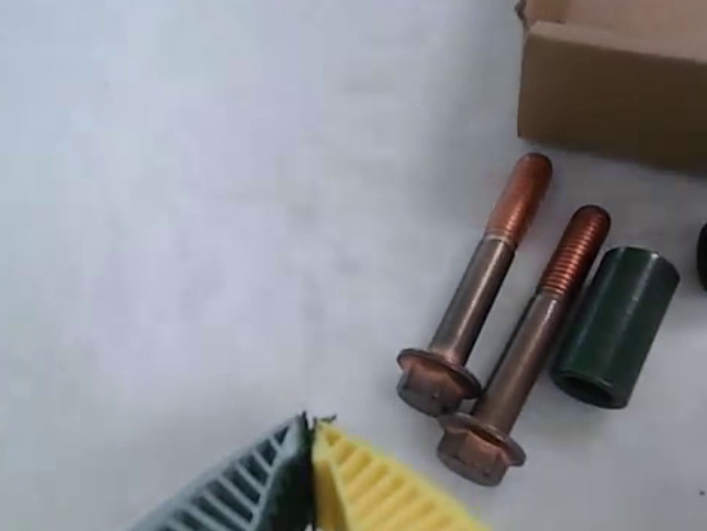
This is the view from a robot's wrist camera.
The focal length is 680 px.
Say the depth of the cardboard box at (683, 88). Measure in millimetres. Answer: 150 millimetres
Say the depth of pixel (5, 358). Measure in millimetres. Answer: 184 millimetres
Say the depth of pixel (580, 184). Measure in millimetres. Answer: 178 millimetres
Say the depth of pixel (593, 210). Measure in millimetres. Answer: 167 millimetres
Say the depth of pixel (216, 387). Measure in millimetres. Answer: 172 millimetres
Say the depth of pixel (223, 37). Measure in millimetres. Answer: 216 millimetres
